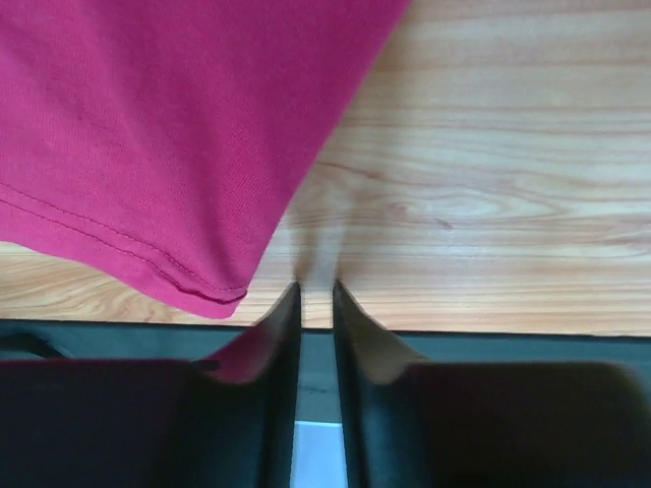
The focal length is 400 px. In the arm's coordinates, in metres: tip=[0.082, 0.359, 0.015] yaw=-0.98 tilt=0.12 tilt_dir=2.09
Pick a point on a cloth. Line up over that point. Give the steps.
Cloth: pixel (166, 126)
Where the gripper would land: (318, 291)
Gap right in the image ≈ -0.035 m
Gap up in the image ≈ 0.073 m
Image right, in the arm's axes = (cos(yaw), sin(yaw)) = (cos(-0.98), sin(-0.98)) = (0.557, -0.830)
Image up, in the arm's axes = (-sin(yaw), cos(yaw)) = (0.830, 0.557)
Move = gap right × image right + gap up × image up = -0.035 × (0.557, -0.830) + 0.073 × (0.830, 0.557) = (0.041, 0.070) m
New position = tip + move = (0.082, 0.359) + (0.041, 0.070) = (0.123, 0.429) m
Length of the move = √(0.041² + 0.070²) = 0.081 m
Already lined up (within 0.02 m)? 0.081 ≥ 0.02, so no
